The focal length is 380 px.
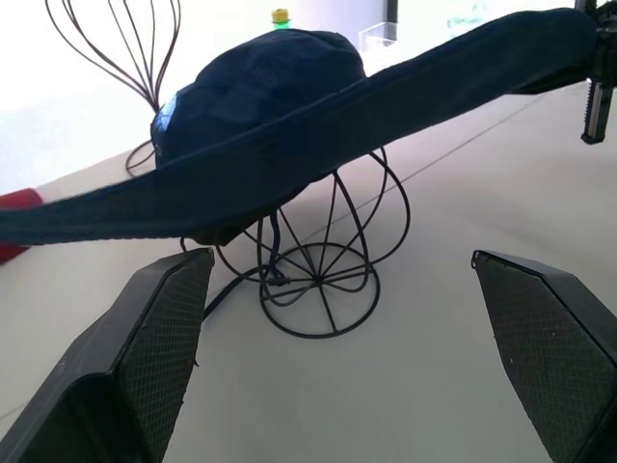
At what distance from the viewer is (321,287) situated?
1.192 feet

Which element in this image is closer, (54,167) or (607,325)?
(607,325)

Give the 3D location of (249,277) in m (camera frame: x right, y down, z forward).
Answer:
(-0.060, 0.045, 0.385)

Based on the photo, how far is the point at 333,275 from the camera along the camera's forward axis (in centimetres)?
37.5

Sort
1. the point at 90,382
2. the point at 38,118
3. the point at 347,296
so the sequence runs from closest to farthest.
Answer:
the point at 90,382 < the point at 347,296 < the point at 38,118

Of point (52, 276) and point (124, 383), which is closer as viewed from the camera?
point (124, 383)

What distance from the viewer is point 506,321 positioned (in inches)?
3.49

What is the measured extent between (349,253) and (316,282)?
0.049 metres

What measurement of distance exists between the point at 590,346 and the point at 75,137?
74.0cm

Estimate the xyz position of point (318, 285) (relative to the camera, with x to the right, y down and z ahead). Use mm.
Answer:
(10, 50, 367)

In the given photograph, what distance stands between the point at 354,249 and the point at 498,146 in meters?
0.302

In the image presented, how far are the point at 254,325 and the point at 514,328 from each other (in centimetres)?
28.1

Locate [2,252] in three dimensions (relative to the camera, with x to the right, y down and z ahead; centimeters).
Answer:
(-36.4, 2.3, 44.6)

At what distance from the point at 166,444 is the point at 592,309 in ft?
0.272

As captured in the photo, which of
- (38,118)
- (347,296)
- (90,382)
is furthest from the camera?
(38,118)

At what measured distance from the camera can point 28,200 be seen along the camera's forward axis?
475 mm

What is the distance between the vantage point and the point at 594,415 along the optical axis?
0.061 metres

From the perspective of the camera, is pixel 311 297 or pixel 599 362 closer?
pixel 599 362

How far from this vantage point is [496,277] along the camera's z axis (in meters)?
0.094

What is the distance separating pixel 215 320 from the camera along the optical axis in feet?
1.151

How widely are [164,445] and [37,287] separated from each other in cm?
44.3

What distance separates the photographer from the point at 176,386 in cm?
7.7

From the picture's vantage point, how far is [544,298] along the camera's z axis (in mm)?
74
